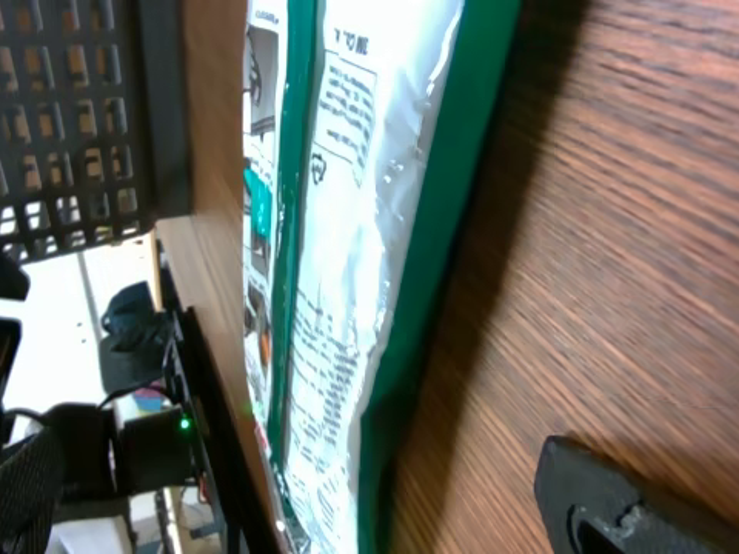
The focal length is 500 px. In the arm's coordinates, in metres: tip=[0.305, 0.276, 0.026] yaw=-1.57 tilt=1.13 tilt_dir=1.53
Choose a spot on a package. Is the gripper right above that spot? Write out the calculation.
Package: pixel (394, 60)
Where the gripper would land: (485, 398)
Offset right in the image ≈ -0.016 m
Offset up in the image ≈ 0.070 m
Image right, in the arm's axes = (cos(yaw), sin(yaw)) = (cos(-1.57), sin(-1.57)) = (0.001, -1.000)
Image up, in the arm's axes = (-sin(yaw), cos(yaw)) = (1.000, 0.001)
Move = offset right · image right + offset up · image up = -0.016 · (0.001, -1.000) + 0.070 · (1.000, 0.001) = (0.070, 0.016) m
Goal = tip + move = (0.305, 0.276) + (0.070, 0.016) = (0.375, 0.292) m
Distance to move = √(0.070² + 0.016²) = 0.072 m
Lined up (within 0.02 m)? 0.072 ≥ 0.02, so no
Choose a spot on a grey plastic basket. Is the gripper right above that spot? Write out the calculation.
Grey plastic basket: pixel (2, 105)
Where the gripper would land: (485, 398)
Offset right in the image ≈ -0.338 m
Offset up in the image ≈ 0.045 m
Image right, in the arm's axes = (cos(yaw), sin(yaw)) = (cos(-1.57), sin(-1.57)) = (0.001, -1.000)
Image up, in the arm's axes = (-sin(yaw), cos(yaw)) = (1.000, 0.001)
Move = offset right · image right + offset up · image up = -0.338 · (0.001, -1.000) + 0.045 · (1.000, 0.001) = (0.045, 0.338) m
Goal = tip + move = (0.305, 0.276) + (0.045, 0.338) = (0.350, 0.614) m
Distance to move = √(0.045² + 0.338²) = 0.341 m
Lined up (within 0.02 m)? 0.341 ≥ 0.02, so no
